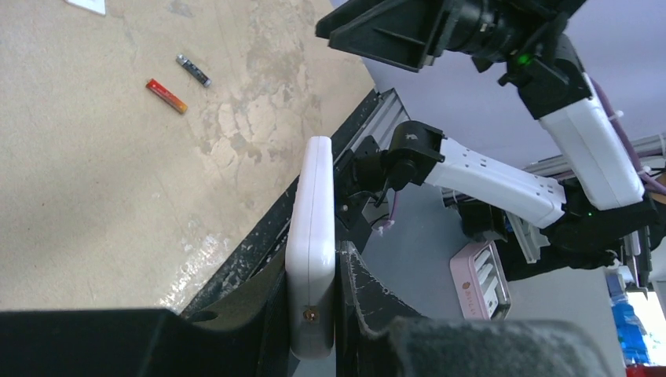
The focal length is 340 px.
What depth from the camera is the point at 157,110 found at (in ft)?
1.115

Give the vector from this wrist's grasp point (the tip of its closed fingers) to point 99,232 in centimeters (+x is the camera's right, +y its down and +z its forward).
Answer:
(-19.1, 1.0, 12.9)

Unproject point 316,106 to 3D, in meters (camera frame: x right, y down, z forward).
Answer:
(-0.036, -0.138, 0.546)

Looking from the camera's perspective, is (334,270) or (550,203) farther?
(550,203)

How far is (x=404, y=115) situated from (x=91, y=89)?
63.1 cm

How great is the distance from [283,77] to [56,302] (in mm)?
381

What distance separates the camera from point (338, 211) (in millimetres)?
515

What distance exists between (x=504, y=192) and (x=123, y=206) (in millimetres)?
455

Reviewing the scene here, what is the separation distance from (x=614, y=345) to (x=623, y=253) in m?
2.376

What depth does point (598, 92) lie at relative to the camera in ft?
1.261

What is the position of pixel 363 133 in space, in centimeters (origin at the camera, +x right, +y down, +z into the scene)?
(4.7, -11.0, 63.7)

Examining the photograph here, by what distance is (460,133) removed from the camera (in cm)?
77.2

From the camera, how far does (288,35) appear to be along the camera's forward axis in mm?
534

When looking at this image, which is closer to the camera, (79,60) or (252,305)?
(252,305)

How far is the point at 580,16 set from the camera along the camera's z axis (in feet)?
1.834

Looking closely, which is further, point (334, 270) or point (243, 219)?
point (243, 219)

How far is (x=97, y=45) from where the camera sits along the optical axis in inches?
12.20

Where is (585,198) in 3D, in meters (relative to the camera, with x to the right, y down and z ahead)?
(0.331, 0.009, 0.446)

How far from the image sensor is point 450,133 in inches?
30.81

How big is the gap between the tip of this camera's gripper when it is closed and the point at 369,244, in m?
0.422

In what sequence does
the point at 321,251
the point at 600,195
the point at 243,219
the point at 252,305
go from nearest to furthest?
the point at 252,305, the point at 321,251, the point at 243,219, the point at 600,195

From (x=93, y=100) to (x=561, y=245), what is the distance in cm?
58.5

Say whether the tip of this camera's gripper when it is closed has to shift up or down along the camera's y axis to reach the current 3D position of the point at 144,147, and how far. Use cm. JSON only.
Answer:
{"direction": "up", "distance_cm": 6.7}

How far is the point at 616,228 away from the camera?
16.96 inches

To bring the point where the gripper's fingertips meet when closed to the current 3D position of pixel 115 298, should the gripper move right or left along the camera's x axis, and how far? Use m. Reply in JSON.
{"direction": "left", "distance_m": 0.176}

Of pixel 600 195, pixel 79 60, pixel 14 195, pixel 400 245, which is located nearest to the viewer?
pixel 14 195

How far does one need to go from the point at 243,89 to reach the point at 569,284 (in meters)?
2.960
